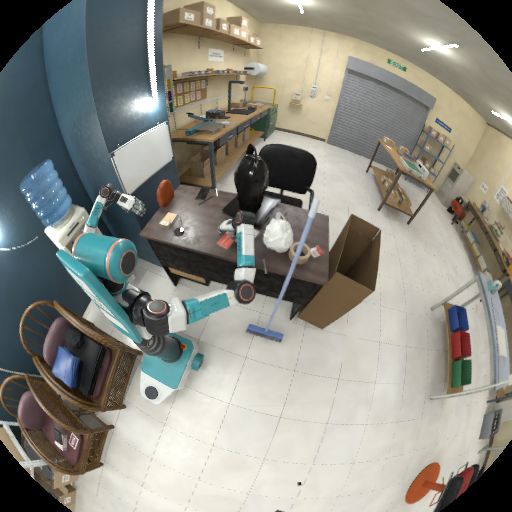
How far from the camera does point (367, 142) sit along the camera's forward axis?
3.681 metres

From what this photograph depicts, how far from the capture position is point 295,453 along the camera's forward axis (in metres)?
0.858

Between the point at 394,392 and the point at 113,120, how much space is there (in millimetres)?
2948

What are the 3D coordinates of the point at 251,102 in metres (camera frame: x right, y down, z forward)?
(-0.084, -2.873, 2.741)

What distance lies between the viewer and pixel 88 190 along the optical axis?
1.078m

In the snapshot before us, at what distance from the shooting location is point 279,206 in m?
1.233

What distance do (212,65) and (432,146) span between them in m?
5.456

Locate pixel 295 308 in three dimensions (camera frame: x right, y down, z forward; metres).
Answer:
(0.307, 0.408, 1.415)

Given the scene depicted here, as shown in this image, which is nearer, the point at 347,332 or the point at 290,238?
the point at 290,238

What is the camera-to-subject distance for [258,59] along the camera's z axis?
2.816 m

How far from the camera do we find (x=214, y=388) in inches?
45.76

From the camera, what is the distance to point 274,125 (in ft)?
13.355

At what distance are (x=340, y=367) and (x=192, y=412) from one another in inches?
48.75

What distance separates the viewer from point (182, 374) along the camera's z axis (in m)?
1.026

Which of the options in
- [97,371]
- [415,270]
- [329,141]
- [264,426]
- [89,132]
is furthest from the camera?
[329,141]

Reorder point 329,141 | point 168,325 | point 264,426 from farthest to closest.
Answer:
point 329,141
point 264,426
point 168,325

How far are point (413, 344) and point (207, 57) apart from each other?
14.722ft

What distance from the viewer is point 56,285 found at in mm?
961

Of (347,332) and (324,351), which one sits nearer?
(324,351)

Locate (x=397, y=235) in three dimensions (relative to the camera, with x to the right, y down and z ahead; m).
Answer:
(2.136, -0.309, 2.301)

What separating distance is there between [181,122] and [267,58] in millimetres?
3309

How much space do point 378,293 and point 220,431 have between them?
197.1cm

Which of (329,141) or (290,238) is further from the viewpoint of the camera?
(329,141)
